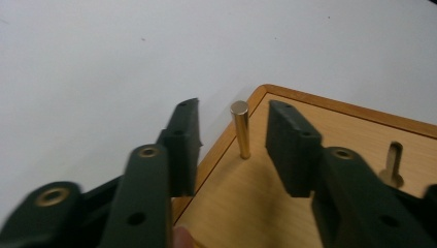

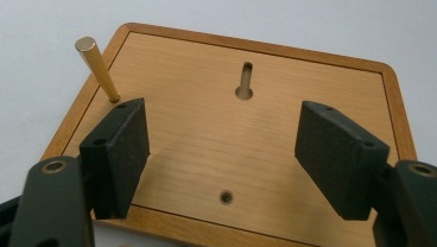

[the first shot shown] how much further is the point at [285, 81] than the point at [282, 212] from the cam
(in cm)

Roughly 8.9 cm.

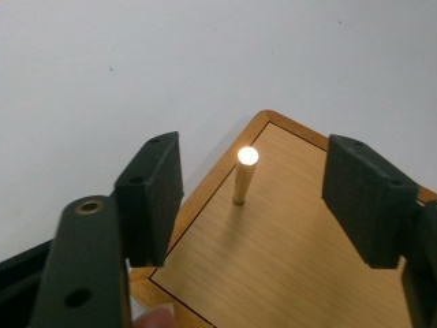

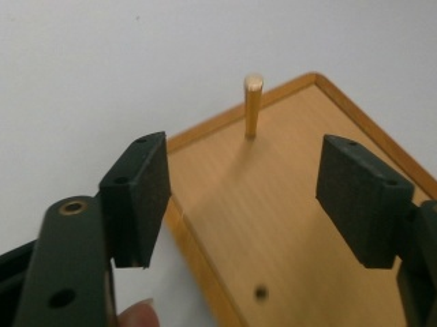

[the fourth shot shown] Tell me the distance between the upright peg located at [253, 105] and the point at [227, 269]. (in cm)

Roughly 8.2 cm.

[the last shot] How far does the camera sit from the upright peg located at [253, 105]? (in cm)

Roughly 15.4 cm.

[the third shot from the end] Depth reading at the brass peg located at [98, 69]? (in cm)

Roughly 10.8 cm.

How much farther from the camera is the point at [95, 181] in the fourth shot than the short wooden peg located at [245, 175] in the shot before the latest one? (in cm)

3.7 cm.

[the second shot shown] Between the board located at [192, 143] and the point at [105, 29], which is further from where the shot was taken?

The point at [105, 29].

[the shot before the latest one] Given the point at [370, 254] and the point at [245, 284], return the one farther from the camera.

The point at [245, 284].

